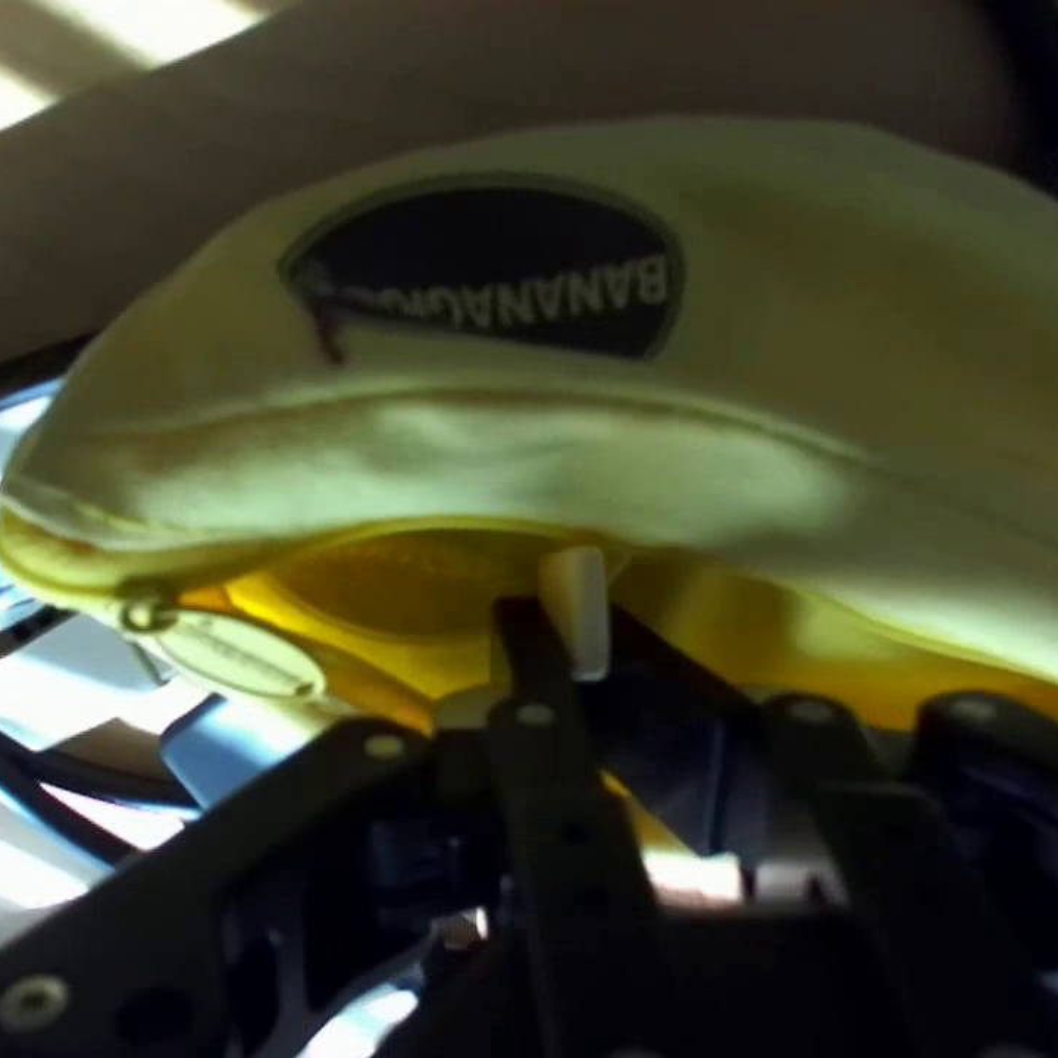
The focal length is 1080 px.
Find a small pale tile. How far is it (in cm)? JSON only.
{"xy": [591, 612], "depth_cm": 14.6}
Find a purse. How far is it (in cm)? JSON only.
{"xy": [757, 281], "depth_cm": 12.6}
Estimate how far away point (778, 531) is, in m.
0.130
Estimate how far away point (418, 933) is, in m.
0.123
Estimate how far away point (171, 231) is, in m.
0.185
